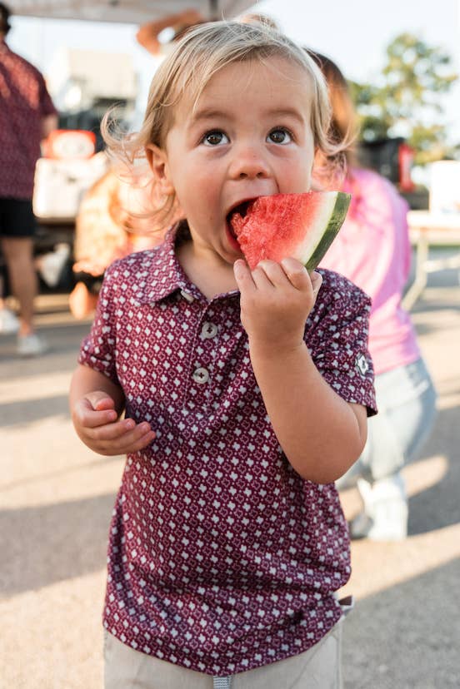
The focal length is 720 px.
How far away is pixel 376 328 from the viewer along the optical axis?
8.16 ft

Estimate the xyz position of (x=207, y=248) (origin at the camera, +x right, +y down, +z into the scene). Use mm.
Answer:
(-42, -177, 1336)

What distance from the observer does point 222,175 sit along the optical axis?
1.16 meters

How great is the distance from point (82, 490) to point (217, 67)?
6.68 ft

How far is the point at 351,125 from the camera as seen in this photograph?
2.12m

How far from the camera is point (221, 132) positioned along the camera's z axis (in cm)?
119

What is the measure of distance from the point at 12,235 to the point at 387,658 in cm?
378

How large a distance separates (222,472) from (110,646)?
0.43 meters

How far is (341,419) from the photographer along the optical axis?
1115 millimetres

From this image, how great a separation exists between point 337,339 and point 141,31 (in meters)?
3.96

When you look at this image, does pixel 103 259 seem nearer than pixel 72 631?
No

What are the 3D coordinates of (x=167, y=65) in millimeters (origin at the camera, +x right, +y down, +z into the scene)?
(-114, -507, 1313)

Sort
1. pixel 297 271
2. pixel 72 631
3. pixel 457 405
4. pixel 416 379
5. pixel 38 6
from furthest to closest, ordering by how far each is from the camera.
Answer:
pixel 38 6 → pixel 457 405 → pixel 416 379 → pixel 72 631 → pixel 297 271

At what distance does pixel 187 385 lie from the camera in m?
1.25

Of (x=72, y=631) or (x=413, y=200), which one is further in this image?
(x=413, y=200)

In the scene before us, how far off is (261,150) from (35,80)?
4.06m

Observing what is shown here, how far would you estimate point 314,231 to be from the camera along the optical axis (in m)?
1.12

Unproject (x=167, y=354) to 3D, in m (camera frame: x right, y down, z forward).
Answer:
(-0.11, 0.02, 1.28)

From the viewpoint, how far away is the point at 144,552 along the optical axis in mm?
1316

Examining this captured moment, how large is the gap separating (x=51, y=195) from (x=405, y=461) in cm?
505

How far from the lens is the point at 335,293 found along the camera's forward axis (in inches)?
49.5

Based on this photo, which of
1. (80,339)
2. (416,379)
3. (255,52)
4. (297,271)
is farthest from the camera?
(80,339)
